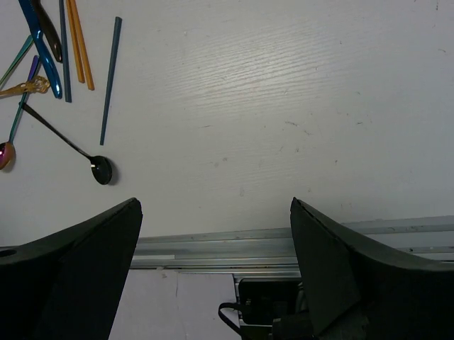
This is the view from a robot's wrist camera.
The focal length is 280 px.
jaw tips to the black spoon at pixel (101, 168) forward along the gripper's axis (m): 0.188
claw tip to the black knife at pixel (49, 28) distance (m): 0.445
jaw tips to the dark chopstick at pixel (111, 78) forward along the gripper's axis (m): 0.286
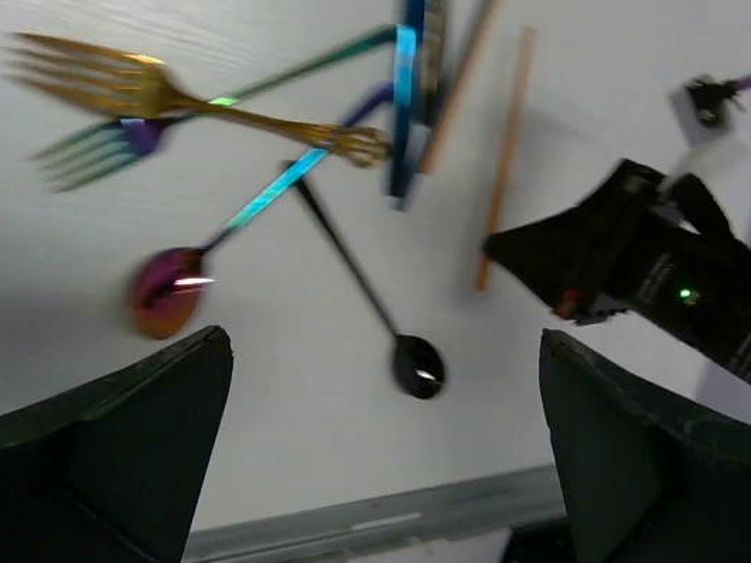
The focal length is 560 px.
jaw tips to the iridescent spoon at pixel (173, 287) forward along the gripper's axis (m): 0.095
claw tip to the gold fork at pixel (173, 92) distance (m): 0.198
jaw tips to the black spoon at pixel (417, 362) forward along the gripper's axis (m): 0.130
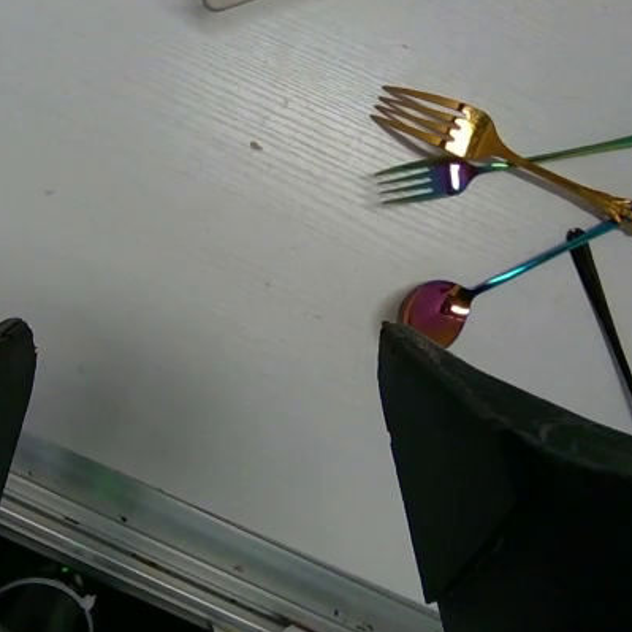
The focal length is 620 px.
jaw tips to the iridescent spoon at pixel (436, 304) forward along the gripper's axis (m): 0.120
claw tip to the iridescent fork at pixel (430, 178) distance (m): 0.247
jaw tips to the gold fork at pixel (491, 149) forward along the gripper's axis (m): 0.184
